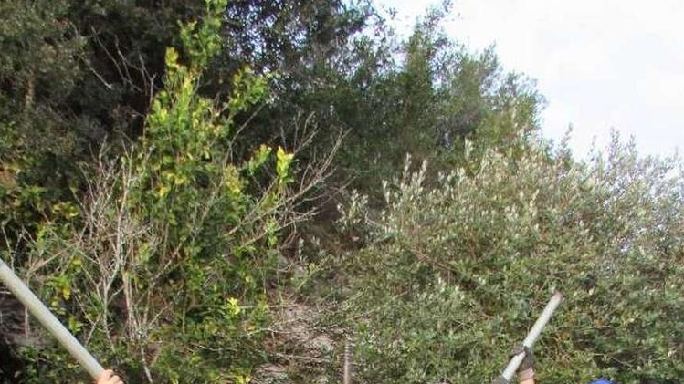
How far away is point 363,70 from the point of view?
12638 mm

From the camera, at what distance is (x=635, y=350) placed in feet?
29.4

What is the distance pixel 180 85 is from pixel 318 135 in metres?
3.61

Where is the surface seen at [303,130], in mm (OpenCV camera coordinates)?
(-479, -764, 11515)

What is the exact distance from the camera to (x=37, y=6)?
8.84 metres

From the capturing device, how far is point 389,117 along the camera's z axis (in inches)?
517

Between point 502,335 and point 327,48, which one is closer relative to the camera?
point 502,335

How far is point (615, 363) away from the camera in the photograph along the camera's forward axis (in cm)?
912

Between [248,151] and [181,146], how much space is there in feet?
10.7

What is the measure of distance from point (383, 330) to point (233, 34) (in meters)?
4.43

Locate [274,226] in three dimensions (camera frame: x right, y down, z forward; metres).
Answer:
(-0.60, 0.31, 8.19)

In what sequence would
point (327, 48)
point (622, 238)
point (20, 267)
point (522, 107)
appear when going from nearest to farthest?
point (20, 267), point (622, 238), point (327, 48), point (522, 107)

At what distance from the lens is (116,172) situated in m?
8.92

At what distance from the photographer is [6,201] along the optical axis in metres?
8.50

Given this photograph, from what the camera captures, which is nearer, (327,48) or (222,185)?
(222,185)

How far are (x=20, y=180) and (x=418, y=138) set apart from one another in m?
6.53

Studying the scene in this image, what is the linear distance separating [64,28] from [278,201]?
2706mm

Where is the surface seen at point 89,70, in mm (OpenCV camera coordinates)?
(-2804, -1351, 10238)

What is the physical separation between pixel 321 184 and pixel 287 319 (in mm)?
2787

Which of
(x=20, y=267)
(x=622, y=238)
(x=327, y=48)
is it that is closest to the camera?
(x=20, y=267)

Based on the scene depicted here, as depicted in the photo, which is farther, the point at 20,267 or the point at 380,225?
the point at 380,225

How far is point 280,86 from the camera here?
1189 centimetres

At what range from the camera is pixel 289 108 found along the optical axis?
12.0 meters
